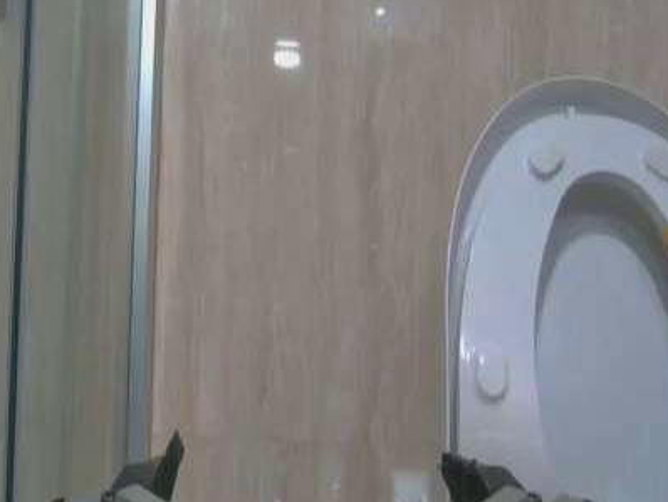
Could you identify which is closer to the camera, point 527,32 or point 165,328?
point 165,328

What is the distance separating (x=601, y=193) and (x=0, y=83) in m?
0.65

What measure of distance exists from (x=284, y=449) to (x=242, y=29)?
20.56 inches

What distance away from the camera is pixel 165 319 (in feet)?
2.74

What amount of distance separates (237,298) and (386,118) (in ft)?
1.09

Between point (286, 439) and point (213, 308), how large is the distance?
7.53 inches

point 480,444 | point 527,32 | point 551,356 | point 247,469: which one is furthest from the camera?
point 527,32

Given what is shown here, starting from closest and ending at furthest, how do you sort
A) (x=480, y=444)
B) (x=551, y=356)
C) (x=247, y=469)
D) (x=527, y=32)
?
(x=480, y=444) → (x=551, y=356) → (x=247, y=469) → (x=527, y=32)

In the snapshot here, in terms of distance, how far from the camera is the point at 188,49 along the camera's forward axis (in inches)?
35.60

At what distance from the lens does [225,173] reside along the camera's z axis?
0.88 m

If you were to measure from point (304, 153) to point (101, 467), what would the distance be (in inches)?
18.78

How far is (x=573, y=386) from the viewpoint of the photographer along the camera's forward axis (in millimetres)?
636

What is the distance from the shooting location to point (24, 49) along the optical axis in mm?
478

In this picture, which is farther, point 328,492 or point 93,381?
point 328,492

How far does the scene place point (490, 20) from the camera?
968 mm

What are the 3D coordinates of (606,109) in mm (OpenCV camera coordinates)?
(338, -131, 718)

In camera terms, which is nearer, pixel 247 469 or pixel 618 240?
pixel 618 240

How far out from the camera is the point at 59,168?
1.830 feet

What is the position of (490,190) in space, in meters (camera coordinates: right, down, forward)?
(0.179, -0.052, 0.653)

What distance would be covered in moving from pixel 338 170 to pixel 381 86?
0.435ft

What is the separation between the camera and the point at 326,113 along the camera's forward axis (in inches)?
36.05

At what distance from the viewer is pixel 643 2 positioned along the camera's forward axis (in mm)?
1000

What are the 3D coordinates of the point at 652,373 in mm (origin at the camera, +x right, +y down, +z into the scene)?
(361, 106, 645)
